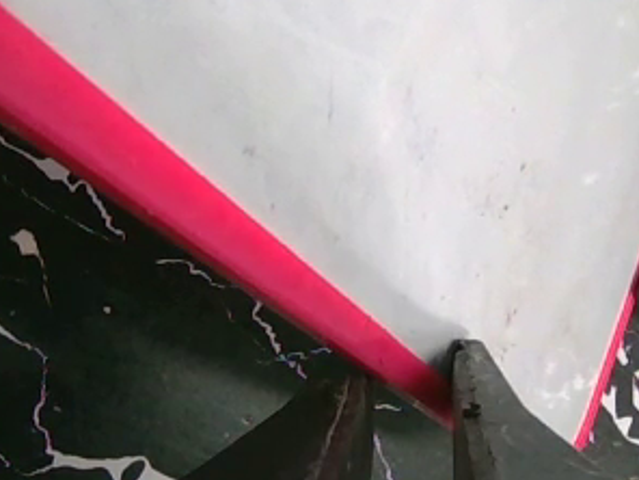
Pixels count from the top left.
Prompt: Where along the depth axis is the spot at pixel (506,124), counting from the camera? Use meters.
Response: 0.141

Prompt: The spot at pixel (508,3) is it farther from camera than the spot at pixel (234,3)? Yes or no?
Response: yes

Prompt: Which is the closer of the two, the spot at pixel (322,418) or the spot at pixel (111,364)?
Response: spot at pixel (322,418)

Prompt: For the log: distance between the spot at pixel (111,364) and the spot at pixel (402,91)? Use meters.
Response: 0.144

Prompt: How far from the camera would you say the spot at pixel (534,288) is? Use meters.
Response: 0.175

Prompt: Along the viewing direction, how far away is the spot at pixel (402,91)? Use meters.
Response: 0.110

